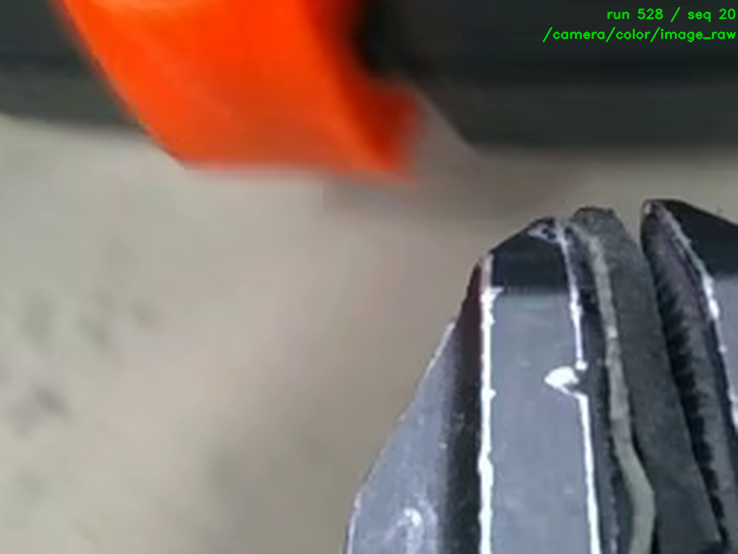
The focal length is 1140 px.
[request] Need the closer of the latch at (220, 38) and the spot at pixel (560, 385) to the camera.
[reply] the spot at pixel (560, 385)
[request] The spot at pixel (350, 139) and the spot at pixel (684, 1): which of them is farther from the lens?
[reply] the spot at pixel (350, 139)
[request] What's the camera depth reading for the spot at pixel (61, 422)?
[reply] approximately 162 millimetres
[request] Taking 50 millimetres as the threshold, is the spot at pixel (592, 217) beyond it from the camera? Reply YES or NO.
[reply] YES
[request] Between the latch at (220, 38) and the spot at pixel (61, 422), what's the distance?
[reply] approximately 71 millimetres
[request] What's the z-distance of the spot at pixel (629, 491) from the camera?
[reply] approximately 66 millimetres
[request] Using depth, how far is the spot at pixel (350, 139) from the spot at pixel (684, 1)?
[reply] approximately 39 millimetres
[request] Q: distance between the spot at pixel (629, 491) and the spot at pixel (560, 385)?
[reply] approximately 7 millimetres
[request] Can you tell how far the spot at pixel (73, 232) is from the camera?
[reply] approximately 172 millimetres
